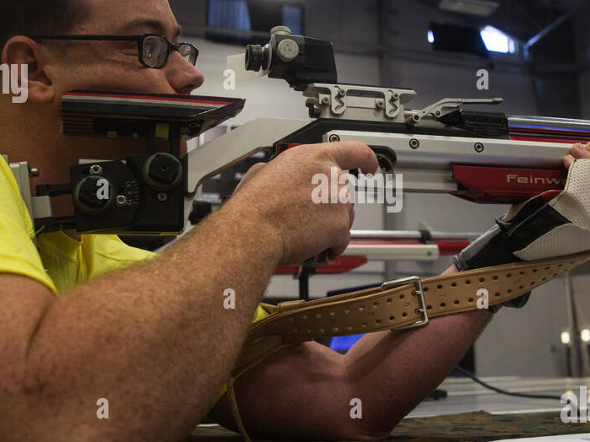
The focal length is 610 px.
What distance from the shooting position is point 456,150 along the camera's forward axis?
1.13 metres

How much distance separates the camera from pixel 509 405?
5.25ft

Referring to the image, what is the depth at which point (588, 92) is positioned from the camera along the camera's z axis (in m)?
7.92

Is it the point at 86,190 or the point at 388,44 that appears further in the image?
the point at 388,44

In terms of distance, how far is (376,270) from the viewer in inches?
269

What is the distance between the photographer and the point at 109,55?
1.01 metres

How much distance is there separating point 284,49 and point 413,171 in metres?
0.33

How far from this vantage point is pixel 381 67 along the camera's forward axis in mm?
7663

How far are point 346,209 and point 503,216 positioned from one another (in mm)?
465

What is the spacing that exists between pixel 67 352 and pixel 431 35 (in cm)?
811

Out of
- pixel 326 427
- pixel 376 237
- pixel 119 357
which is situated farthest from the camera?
pixel 376 237

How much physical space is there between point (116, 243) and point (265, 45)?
46cm

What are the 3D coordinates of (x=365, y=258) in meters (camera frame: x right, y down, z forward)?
(0.32, 0.17, 2.67)

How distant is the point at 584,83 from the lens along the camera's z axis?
801 centimetres

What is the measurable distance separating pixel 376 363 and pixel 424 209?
652 centimetres

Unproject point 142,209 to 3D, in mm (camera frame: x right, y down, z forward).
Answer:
(-194, -14, 815)

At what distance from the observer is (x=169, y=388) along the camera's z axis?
513mm

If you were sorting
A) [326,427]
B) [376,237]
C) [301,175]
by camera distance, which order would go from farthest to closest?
[376,237] > [326,427] > [301,175]

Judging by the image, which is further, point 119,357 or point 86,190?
point 86,190

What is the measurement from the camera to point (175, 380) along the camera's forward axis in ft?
1.70

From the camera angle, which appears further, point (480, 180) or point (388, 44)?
point (388, 44)

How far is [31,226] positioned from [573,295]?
695cm

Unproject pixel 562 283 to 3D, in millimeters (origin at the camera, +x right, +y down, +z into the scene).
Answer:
(3222, 758, 7071)
